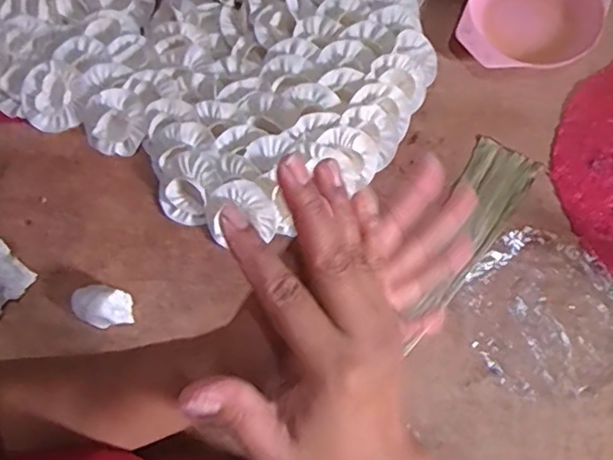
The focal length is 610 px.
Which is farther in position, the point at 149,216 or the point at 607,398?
the point at 149,216

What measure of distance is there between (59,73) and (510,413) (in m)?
0.582

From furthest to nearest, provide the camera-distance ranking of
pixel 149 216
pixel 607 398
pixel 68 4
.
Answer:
pixel 68 4
pixel 149 216
pixel 607 398

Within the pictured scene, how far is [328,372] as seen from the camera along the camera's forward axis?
0.257 metres

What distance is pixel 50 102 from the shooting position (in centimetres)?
66.4

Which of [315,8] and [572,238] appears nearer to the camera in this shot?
[572,238]

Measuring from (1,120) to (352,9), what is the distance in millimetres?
412

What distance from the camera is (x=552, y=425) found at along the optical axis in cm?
55.8

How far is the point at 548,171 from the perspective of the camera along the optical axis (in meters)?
0.653

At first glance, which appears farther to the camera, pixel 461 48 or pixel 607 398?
pixel 461 48

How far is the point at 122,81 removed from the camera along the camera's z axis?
66.6cm

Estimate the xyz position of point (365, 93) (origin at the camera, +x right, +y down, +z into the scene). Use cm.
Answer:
(6.3, -14.5, 64.9)

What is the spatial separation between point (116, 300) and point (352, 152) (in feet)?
0.908

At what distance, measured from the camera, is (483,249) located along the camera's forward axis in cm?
61.7

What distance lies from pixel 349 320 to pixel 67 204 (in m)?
0.468

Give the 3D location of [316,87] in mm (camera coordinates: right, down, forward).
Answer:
(10, -153, 650)

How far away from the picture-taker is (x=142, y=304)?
0.606 metres

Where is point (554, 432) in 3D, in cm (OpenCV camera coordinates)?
(22.6, 18.4, 55.6)

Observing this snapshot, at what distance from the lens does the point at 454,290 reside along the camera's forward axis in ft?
1.961

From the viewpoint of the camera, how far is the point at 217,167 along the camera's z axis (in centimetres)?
62.7

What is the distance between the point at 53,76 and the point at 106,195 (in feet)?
0.489

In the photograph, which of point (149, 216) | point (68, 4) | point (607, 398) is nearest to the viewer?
point (607, 398)

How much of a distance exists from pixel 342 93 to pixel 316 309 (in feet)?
1.424
